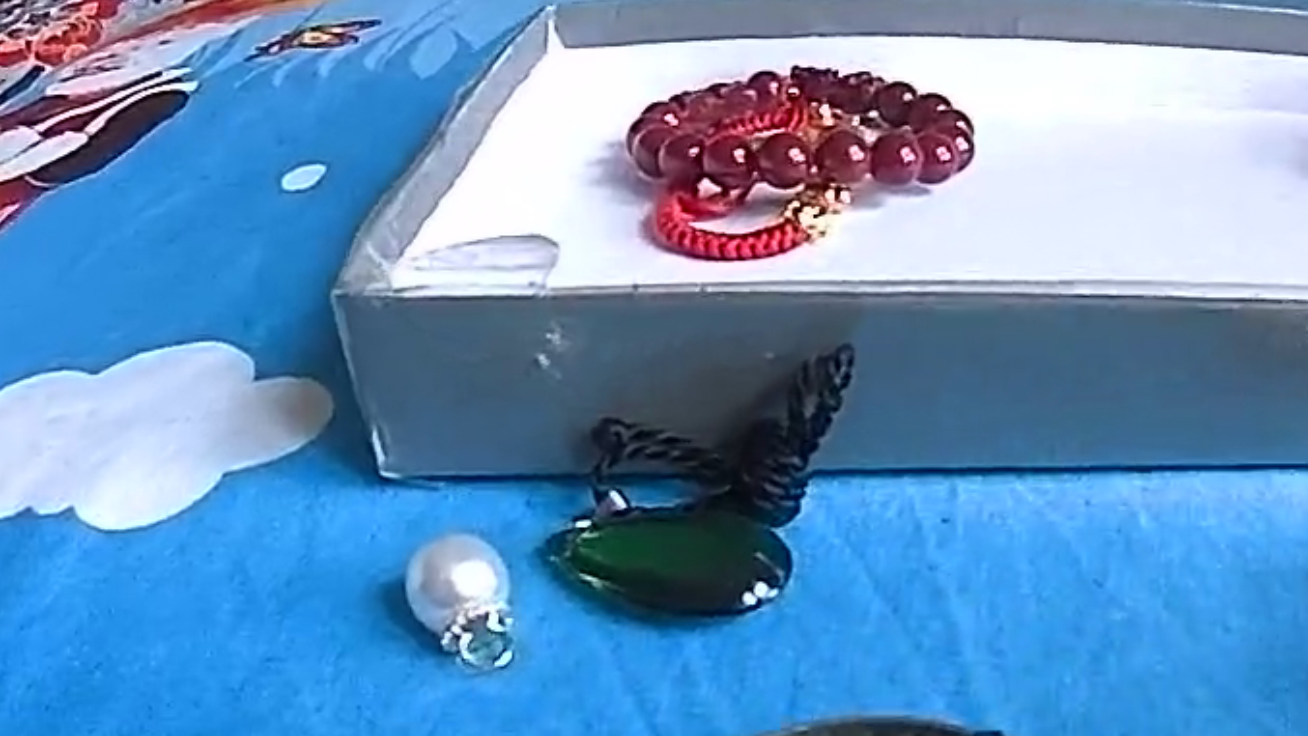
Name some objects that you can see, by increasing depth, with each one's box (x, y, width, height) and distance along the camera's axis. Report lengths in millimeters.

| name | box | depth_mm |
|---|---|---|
| pearl earring | [404, 533, 110, 139] | 153 |
| green pendant | [541, 502, 251, 116] | 161 |
| red braided bracelet | [649, 187, 193, 74] | 241 |
| dark red bead bracelet | [626, 66, 348, 195] | 245 |

